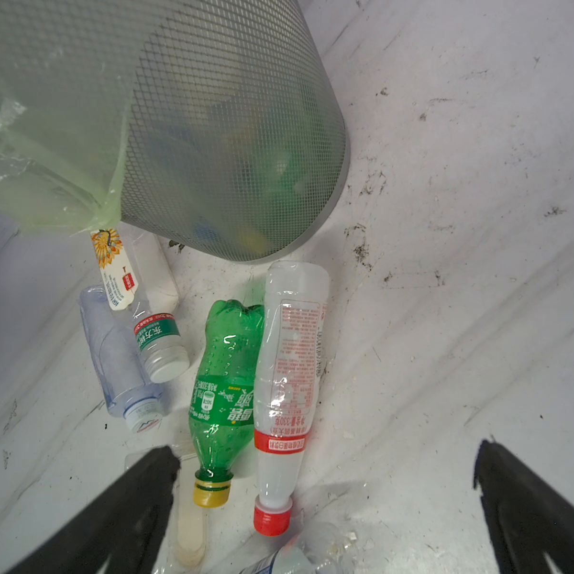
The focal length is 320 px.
- how much further forward from fingertips to the green bottle at x=224, y=387
Tell me briefly.
- Still 14.4 centimetres.
- Is the green bottle at x=224, y=387 further left than the gripper is?
- yes
